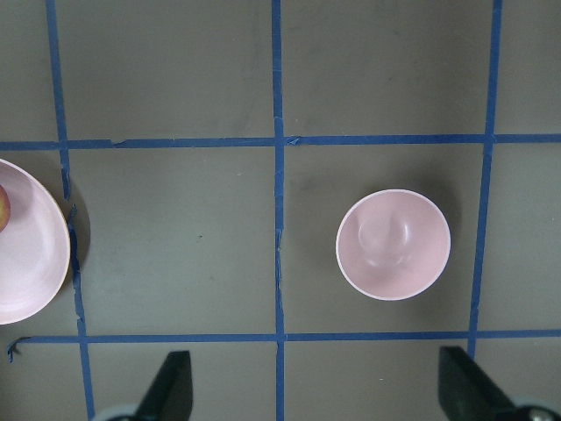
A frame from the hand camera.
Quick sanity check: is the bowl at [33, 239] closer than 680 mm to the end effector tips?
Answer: Yes.
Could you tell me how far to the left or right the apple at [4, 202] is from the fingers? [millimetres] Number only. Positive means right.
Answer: -315
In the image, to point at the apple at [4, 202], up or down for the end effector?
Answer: up
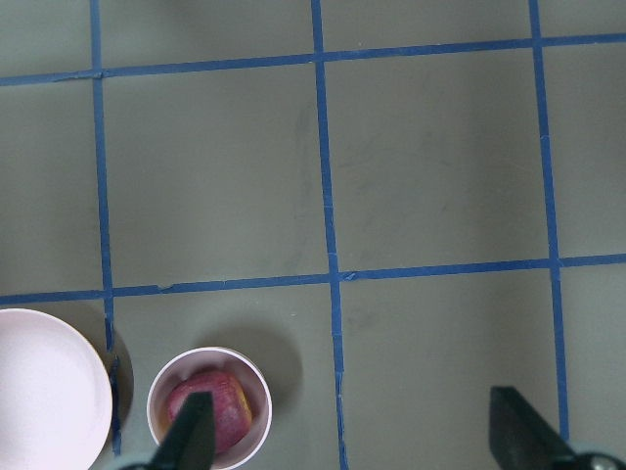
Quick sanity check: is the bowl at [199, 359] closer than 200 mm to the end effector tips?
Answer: No.
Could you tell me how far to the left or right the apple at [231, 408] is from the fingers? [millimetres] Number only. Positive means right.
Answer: -93
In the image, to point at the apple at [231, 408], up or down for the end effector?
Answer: down
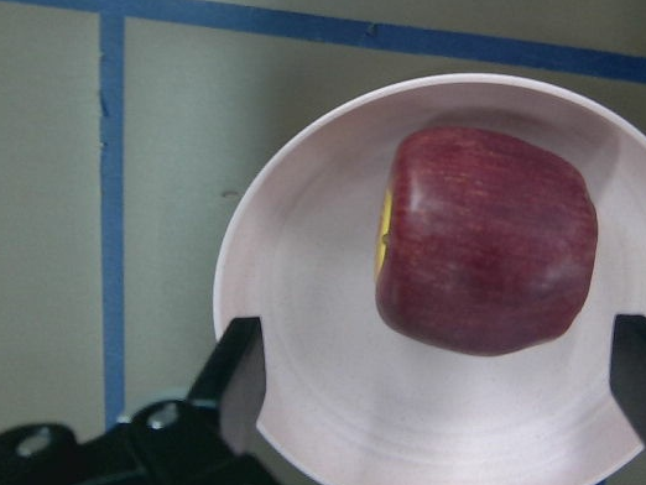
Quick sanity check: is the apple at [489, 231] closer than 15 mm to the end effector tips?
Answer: No.
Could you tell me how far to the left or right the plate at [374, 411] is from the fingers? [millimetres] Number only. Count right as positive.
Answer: -22
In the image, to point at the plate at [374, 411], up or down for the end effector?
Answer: down
